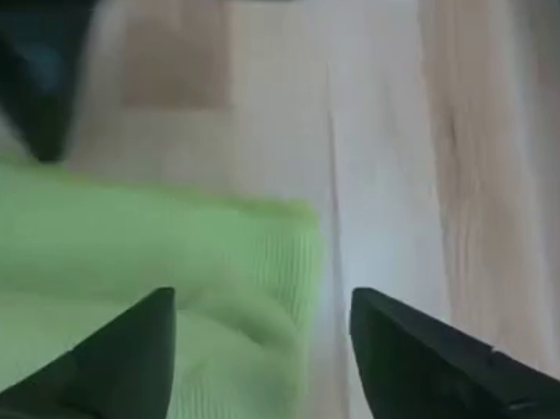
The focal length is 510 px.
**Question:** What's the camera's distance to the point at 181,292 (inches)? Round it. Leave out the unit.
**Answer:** 7

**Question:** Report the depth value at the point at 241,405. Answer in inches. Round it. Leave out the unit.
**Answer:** 7

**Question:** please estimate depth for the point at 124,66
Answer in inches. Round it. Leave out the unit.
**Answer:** 8

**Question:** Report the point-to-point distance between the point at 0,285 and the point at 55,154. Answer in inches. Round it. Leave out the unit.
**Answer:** 2

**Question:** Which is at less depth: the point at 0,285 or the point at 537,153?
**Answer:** point at 0,285

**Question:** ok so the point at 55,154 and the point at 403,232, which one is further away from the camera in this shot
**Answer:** point at 403,232

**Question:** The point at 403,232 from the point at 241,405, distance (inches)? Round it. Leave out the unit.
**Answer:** 4

